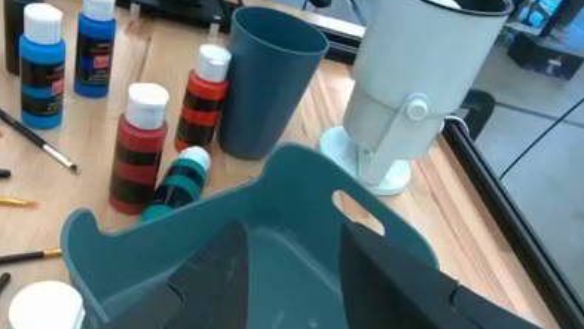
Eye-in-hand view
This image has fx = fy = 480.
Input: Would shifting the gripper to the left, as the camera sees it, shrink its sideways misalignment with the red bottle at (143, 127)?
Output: Yes.
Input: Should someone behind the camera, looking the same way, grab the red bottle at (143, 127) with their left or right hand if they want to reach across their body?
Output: Right.
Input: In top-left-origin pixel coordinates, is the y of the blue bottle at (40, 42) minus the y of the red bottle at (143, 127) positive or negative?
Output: Negative.
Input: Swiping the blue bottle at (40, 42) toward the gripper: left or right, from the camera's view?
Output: Right.
